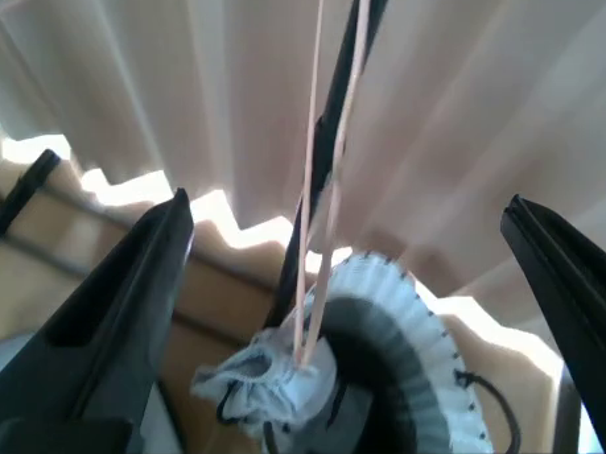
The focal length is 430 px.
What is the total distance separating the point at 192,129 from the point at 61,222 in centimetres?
46.6

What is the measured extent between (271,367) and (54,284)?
2.432 ft

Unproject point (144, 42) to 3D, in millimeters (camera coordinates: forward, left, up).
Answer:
(697, 253, 295)

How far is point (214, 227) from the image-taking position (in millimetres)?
1128

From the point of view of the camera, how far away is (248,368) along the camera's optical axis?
1.894 feet

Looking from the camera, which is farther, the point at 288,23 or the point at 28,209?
the point at 28,209

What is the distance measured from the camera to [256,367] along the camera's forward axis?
57.5cm

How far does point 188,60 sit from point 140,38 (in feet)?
0.259

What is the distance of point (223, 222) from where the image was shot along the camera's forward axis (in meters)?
1.130

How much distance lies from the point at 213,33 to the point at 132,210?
62.8 cm

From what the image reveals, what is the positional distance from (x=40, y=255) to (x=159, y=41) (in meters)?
0.670

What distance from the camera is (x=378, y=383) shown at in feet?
3.080

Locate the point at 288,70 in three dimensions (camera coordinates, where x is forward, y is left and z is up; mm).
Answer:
(668, 22, 242)

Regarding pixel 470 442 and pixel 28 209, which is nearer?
pixel 470 442

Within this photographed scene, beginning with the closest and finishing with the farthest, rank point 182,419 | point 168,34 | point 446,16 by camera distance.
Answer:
point 446,16 < point 168,34 < point 182,419

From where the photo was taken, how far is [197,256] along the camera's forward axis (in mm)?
1109

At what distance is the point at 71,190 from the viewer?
3.691 feet

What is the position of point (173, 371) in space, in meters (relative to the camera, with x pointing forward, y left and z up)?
(1.008, 0.300, -0.337)

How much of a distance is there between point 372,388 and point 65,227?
844mm

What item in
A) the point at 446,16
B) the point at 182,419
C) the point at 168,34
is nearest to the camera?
the point at 446,16

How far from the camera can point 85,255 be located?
3.531 ft

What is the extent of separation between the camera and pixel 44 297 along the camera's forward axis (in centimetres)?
103.6

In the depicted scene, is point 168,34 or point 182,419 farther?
point 182,419
